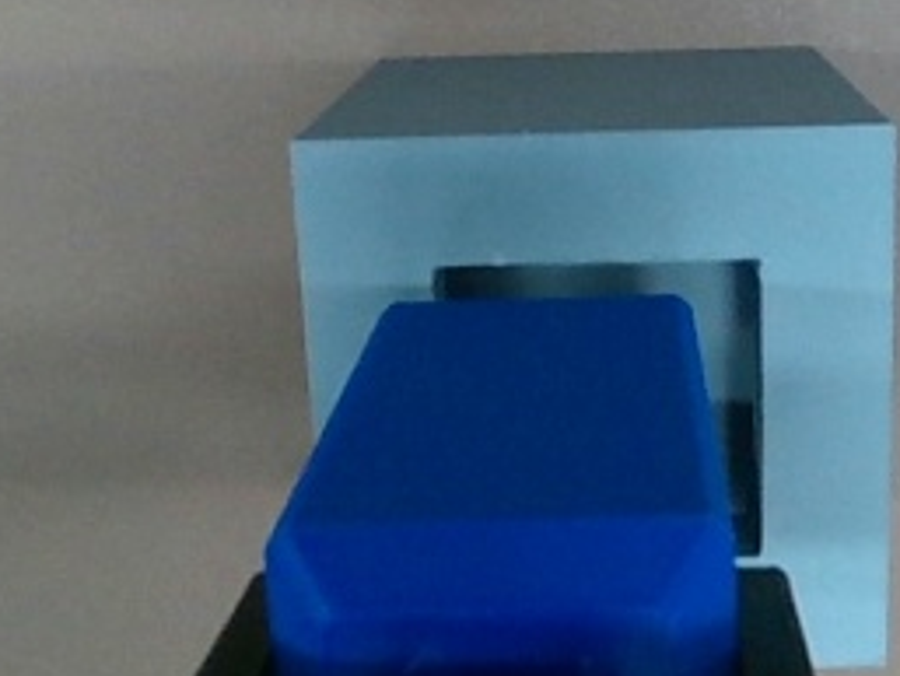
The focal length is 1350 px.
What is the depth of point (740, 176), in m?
0.202
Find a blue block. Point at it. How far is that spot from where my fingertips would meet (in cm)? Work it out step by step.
Where the fingertips would meet: at (529, 602), depth ≈ 15.5 cm
Blue block: at (502, 583), depth ≈ 12.9 cm
Ahead = object depth - fingertip depth = 12.9 - 15.5 = -2.6 cm
Right of the fingertips ≈ -0.1 cm
Down from the fingertips ≈ -1.1 cm
Total distance = sqrt(ahead^2 + right^2 + down^2) = sqrt((-2.6)^2 + (-0.1)^2 + (-1.1)^2) = 2.8 cm
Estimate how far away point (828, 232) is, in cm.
20.4
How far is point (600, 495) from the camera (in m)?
0.139
